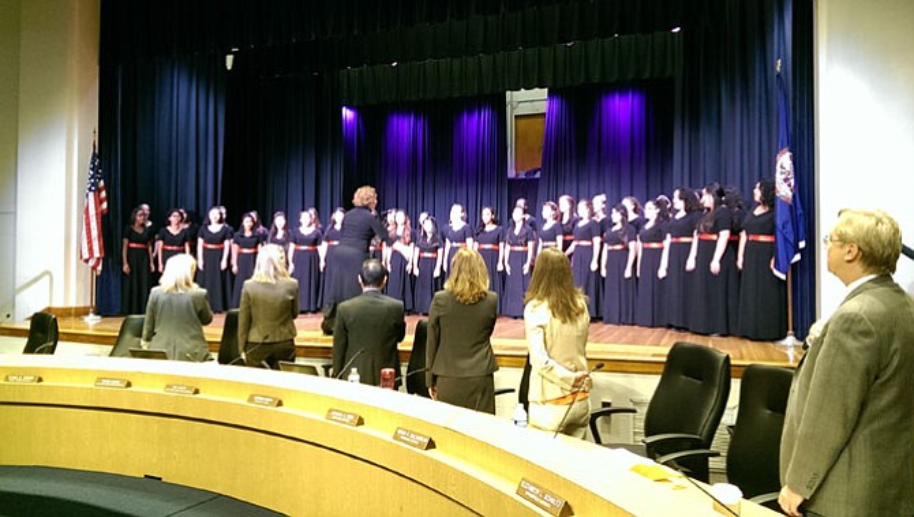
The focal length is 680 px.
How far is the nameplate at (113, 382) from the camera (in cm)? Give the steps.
Edges: (95, 381), (131, 383)
Actual size ≈ 13.2 cm
Size in the image = √((131 − 95)² + (383 − 381)²) = 36 px
Depth = focal length × actual size / size in the image = 680 × 13.2 / 36 = 249.3 cm
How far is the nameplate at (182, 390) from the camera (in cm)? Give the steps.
Edges: (164, 388), (200, 391)
Actual size ≈ 13.1 cm
Size in the image = √((200 − 164)² + (391 − 388)²) = 36 px
Depth = focal length × actual size / size in the image = 680 × 13.1 / 36 = 247.4 cm
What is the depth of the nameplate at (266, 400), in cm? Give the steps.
Edges: (248, 398), (282, 403)
Actual size ≈ 11.6 cm
Size in the image = √((282 − 248)² + (403 − 398)²) = 34 px
Depth = focal length × actual size / size in the image = 680 × 11.6 / 34 = 232.0 cm
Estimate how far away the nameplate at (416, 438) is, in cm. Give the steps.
Edges: (394, 432), (434, 446)
Actual size ≈ 11.6 cm
Size in the image = √((434 − 394)² + (446 − 432)²) = 42 px
Depth = focal length × actual size / size in the image = 680 × 11.6 / 42 = 187.8 cm
